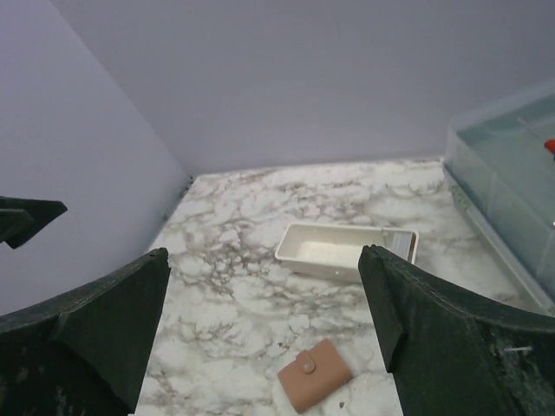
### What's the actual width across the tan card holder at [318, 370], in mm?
104 mm

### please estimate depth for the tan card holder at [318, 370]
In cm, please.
54.7 cm

